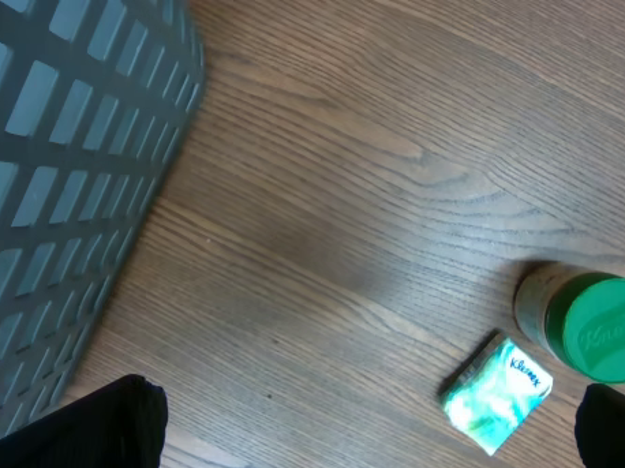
What's the sideways correction so the jaws line up with the jar, in inches? right 5.3 in
How far would my fingertips travel in a straight line to get to the grey plastic lattice basket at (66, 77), in inches? 6.3 in
Estimate how much forward motion is left before the fingertips draw even with the jar. Answer in inches. 5.8 in
